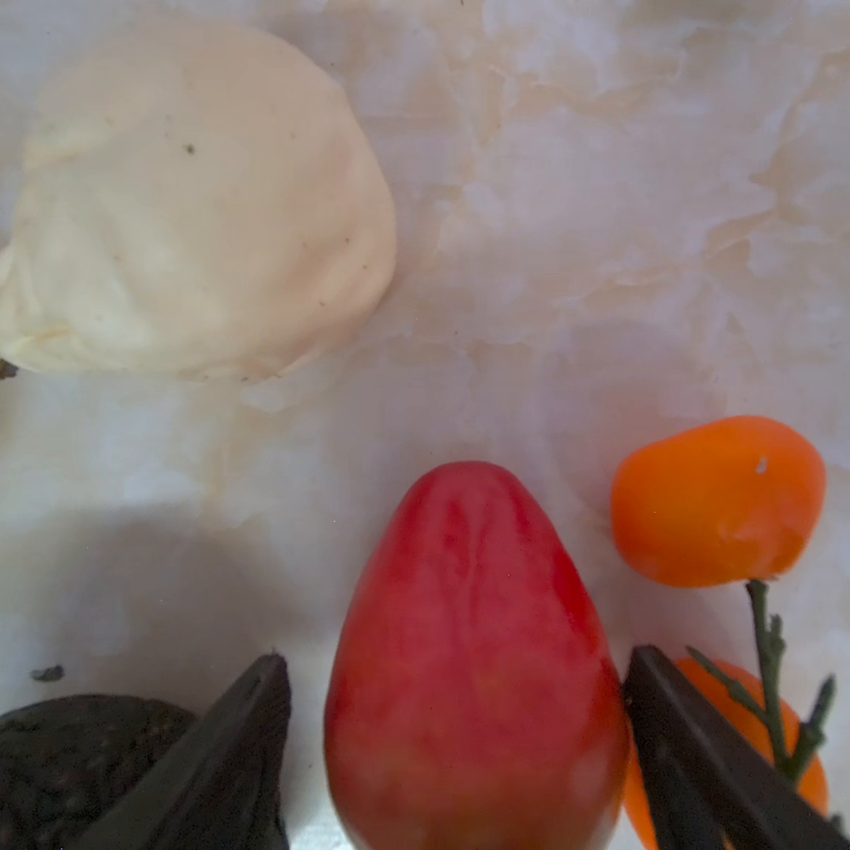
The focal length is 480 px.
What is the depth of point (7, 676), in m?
0.125
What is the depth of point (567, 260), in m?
0.135
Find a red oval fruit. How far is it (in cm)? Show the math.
Location: (472, 574)
Edges: (336, 655), (610, 655)
Size in the image = 610 - 336 = 274 px
Real size ~ 5.1 cm
Distance = focal length * real size / size in the image = 480 * 5.1 / 274 = 8.9 cm
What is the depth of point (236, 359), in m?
0.094
